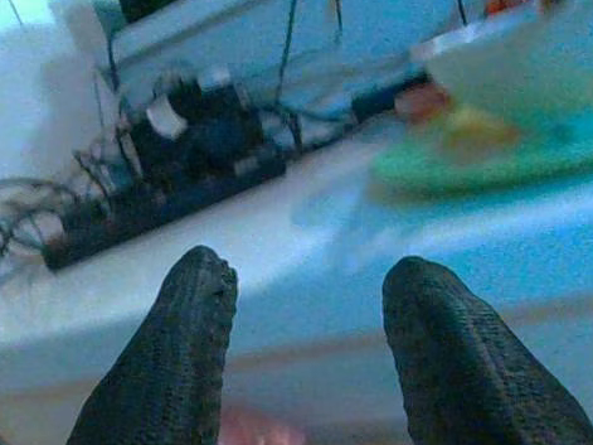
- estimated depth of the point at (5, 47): 0.625 m.
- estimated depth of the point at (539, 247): 0.196 m.
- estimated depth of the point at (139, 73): 0.792 m.
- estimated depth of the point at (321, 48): 0.694 m.
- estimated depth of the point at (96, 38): 0.796 m.
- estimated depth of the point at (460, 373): 0.069 m.
